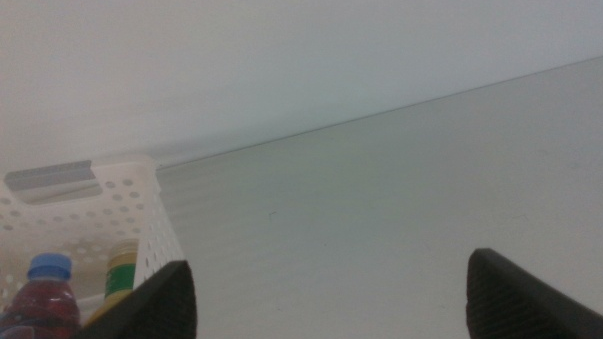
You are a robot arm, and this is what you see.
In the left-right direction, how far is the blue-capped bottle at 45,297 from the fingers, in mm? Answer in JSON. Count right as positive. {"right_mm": -219}
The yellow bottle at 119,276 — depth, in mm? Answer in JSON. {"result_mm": 432}
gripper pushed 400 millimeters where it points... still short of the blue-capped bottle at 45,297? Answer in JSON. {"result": false}
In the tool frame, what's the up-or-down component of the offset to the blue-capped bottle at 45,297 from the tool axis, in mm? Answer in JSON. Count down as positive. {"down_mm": 149}
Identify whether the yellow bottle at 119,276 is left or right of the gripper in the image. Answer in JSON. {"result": "left"}
